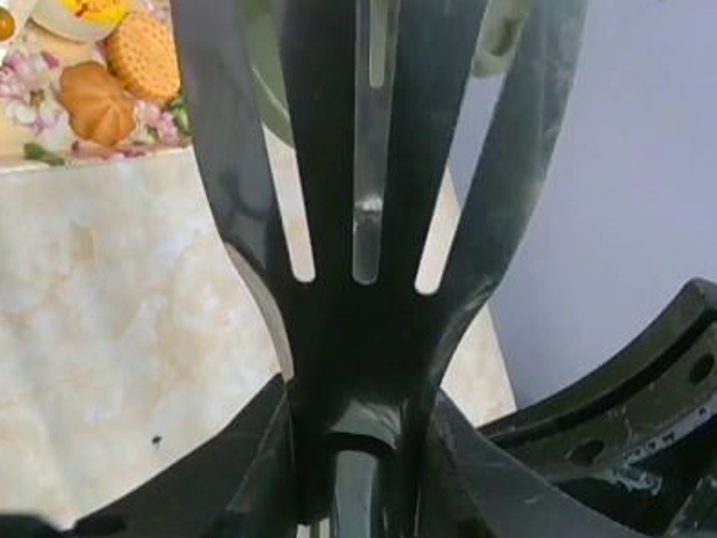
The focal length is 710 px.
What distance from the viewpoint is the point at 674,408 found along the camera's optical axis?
15.8 cm

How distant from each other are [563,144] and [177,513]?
684 millimetres

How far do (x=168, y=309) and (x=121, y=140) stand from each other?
0.09 metres

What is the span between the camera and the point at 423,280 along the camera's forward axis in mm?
108

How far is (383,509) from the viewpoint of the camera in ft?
0.39

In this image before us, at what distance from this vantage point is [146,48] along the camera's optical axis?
0.39 m

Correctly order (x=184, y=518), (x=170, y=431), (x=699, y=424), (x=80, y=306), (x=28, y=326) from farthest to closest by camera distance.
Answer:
(x=170, y=431) → (x=80, y=306) → (x=28, y=326) → (x=699, y=424) → (x=184, y=518)

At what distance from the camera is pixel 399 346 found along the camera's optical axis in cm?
11.0

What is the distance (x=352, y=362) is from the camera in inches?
4.37

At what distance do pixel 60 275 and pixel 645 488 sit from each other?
276 millimetres

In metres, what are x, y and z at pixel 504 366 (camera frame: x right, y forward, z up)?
(0.164, 0.794, -0.110)

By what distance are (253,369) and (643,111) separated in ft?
1.48

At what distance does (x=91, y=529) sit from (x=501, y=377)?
66.7 centimetres

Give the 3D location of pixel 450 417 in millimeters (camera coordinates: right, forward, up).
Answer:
(15, 117, -25)

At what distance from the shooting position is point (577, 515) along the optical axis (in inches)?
3.08

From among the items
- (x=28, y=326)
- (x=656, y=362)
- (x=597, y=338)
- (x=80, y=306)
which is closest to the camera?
(x=656, y=362)

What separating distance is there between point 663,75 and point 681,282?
0.19m

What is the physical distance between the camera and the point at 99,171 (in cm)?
36.6

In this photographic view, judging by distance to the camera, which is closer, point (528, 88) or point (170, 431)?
point (528, 88)

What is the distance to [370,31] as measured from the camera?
9.7cm

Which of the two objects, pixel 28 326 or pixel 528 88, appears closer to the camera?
pixel 528 88

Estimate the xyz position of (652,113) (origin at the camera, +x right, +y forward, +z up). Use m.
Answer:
(0.270, 0.661, 0.142)

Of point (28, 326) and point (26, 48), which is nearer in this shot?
point (28, 326)
